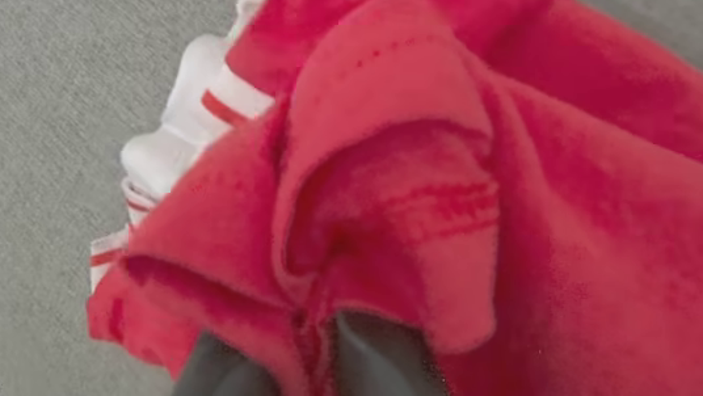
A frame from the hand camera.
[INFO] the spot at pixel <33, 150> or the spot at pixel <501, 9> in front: The spot at pixel <501, 9>.
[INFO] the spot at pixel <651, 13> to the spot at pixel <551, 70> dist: 38 mm.
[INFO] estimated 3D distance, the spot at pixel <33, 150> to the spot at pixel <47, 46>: 39 mm.
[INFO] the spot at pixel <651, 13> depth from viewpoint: 155 mm.
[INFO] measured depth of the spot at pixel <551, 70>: 137 mm.
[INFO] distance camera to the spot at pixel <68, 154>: 223 mm.
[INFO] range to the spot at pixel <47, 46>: 224 mm.
